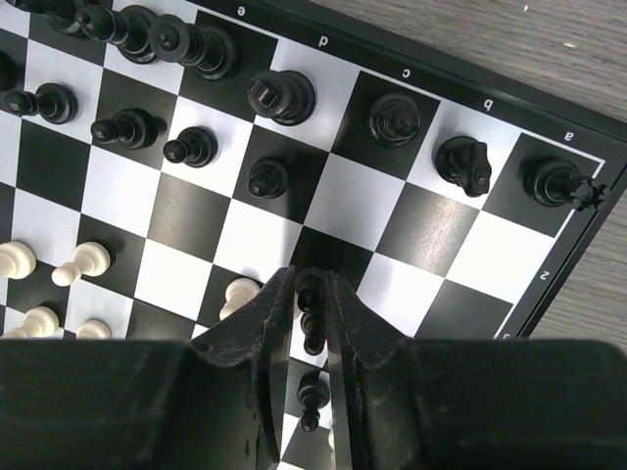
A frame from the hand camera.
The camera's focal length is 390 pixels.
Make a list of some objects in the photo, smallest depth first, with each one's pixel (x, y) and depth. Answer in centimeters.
- black chess pawn: [288, 98]; 10.8 cm
- black chess pawn: [394, 120]; 11.1 cm
- black chess pawn: [127, 29]; 12.4 cm
- black chess pawn: [462, 162]; 12.6 cm
- black chess pawn: [210, 51]; 12.7 cm
- black chess pawn: [553, 182]; 13.2 cm
- black chess pawn: [268, 178]; 13.6 cm
- black chess pawn: [194, 147]; 13.9 cm
- black chess pawn: [129, 128]; 14.4 cm
- black chess pawn: [55, 103]; 14.6 cm
- chessboard: [456, 198]; 14.8 cm
- black chess pawn: [310, 287]; 15.0 cm
- white chess pawn: [90, 258]; 16.6 cm
- white chess pawn: [18, 260]; 17.2 cm
- black chess pawn: [313, 394]; 17.8 cm
- white chess pawn: [94, 329]; 18.2 cm
- white chess pawn: [40, 321]; 18.2 cm

